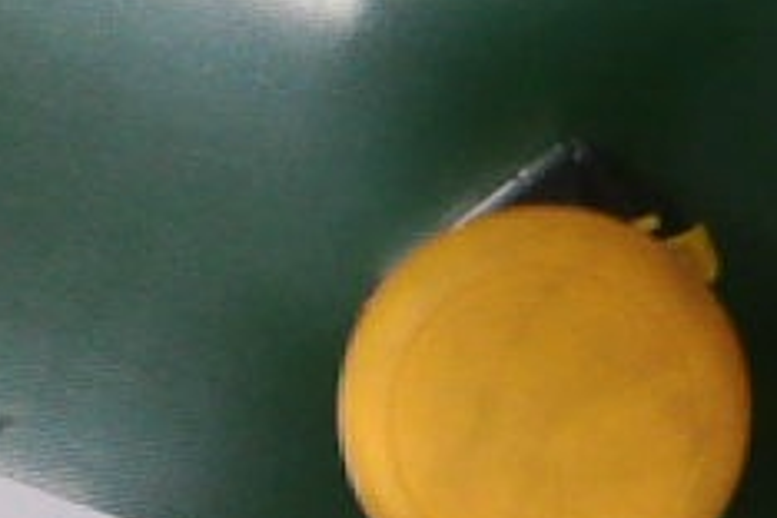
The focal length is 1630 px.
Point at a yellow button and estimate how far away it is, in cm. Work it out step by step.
Location: (546, 380)
Edges: (340, 410), (748, 410)
Span in pixels = 748 - 340 = 408 px
Physical span ≈ 3.8 cm
Distance = focal length * physical span / span in pixels = 1630 * 3.8 / 408 = 15.2 cm
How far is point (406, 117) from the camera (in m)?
0.220
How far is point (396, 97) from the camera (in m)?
0.219
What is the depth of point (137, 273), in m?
0.223
